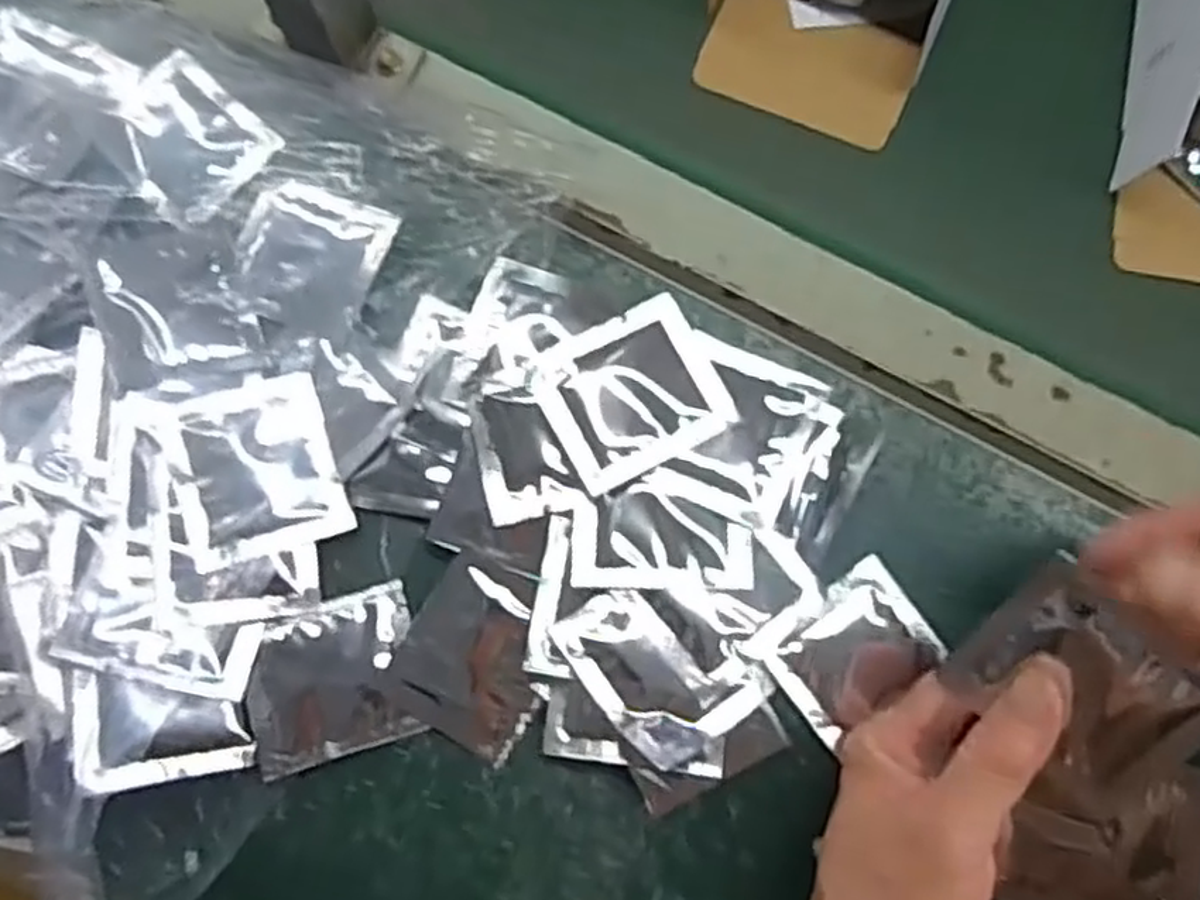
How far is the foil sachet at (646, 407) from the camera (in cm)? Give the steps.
Endpoints: (558, 444), (710, 360)
True size ≈ 7.1 cm
Size in pixels = sqrt((710 - 558)^2 + (444 - 360)^2) = 174 px
Focal length ≈ 930 px
Depth = focal length * true size / size in pixels = 930 * 7.1 / 174 = 37.9 cm
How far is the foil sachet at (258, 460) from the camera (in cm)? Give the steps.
Endpoints: (222, 390), (270, 554)
True size ≈ 7.2 cm
Size in pixels = sqrt((270 - 222)^2 + (554 - 390)^2) = 171 px
Depth = focal length * true size / size in pixels = 930 * 7.2 / 171 = 39.2 cm
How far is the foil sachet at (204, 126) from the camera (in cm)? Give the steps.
Endpoints: (139, 79), (252, 180)
True size ≈ 7.0 cm
Size in pixels = sqrt((252 - 139)^2 + (180 - 79)^2) = 152 px
Depth = focal length * true size / size in pixels = 930 * 7.0 / 152 = 42.8 cm
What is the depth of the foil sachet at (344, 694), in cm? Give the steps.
Endpoints: (247, 686), (406, 635)
True size ≈ 6.8 cm
Size in pixels = sqrt((406 - 247)^2 + (686 - 635)^2) = 167 px
Depth = focal length * true size / size in pixels = 930 * 6.8 / 167 = 37.9 cm
